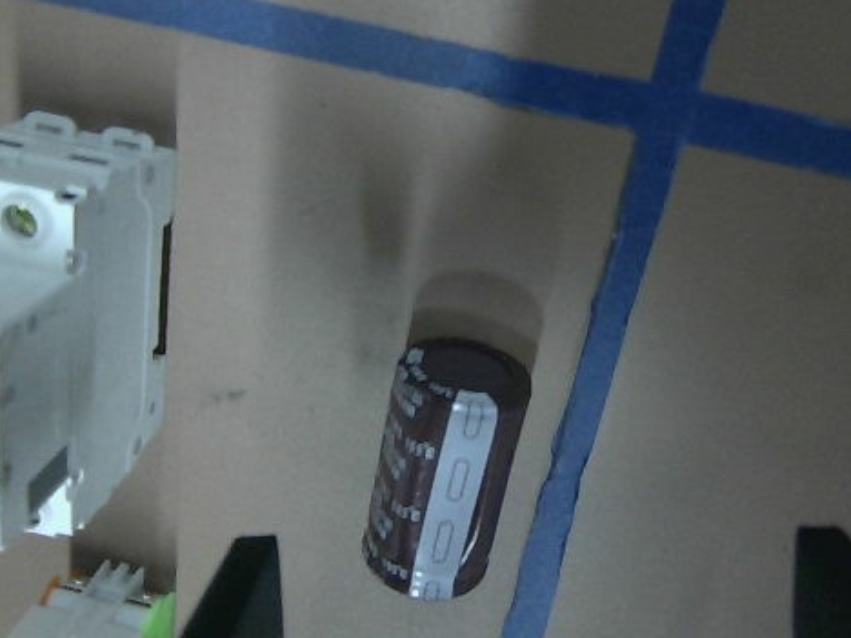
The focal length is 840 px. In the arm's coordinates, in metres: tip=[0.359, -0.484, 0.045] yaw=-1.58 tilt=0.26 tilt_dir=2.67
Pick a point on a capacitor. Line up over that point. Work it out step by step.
Capacitor: at (457, 400)
Going straight down, the gripper lands at: (538, 423)
Offset right in the image ≈ -0.015 m
Offset up in the image ≈ 0.021 m
Image right, in the arm's axes = (cos(yaw), sin(yaw)) = (cos(-1.58), sin(-1.58)) = (-0.009, -1.000)
Image up, in the arm's axes = (-sin(yaw), cos(yaw)) = (1.000, -0.009)
Move = offset right · image right + offset up · image up = -0.015 · (-0.009, -1.000) + 0.021 · (1.000, -0.009) = (0.021, 0.015) m
New position = tip + move = (0.359, -0.484) + (0.021, 0.015) = (0.380, -0.469) m
Length of the move = √(0.021² + 0.015²) = 0.026 m
Already lined up (within 0.02 m)? 0.026 ≥ 0.02, so no
